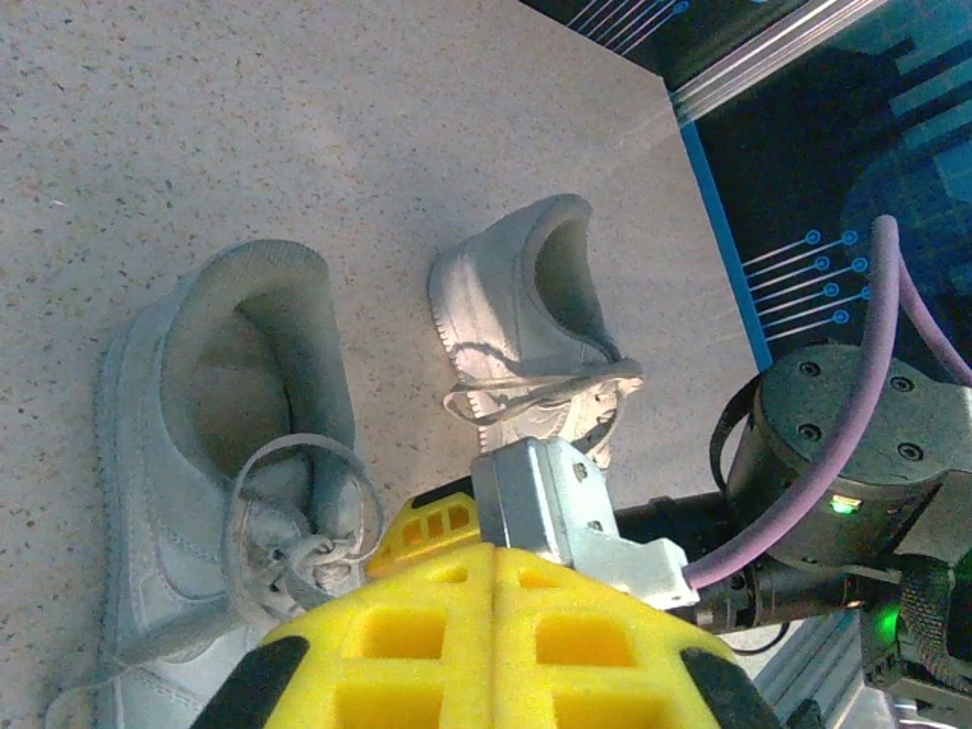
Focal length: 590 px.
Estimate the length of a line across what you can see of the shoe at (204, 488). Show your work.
Actual size ≈ 13.4 cm
Edge pixels: (103, 473), (382, 516)
Size in the image = √((382 - 103)² + (516 - 473)²) = 282 px
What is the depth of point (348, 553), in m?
0.202
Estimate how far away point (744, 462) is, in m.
0.203
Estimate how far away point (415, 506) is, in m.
0.256
